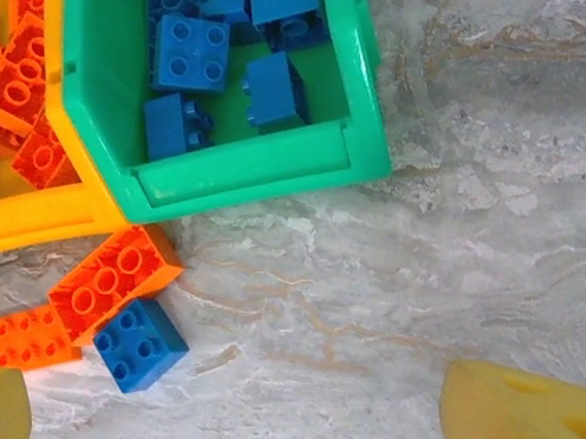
Question: Would the red-orange lego at (136,262) need to be nudged right or left to be horizontally centred in the image?
Answer: right

Question: To reach the red-orange lego at (136,262) in this image, which way should the blue brick at (139,344) go vertically?
Answer: up

Question: Based on the image, is the red-orange lego at (136,262) more than 70 mm across?
Answer: no

